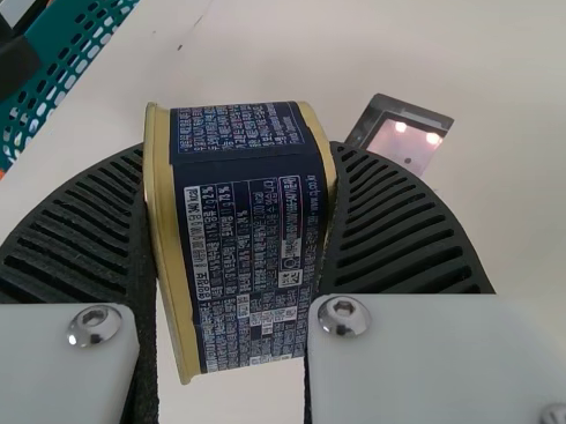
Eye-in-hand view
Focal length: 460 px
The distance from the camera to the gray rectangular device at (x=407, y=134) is 12.1 inches.
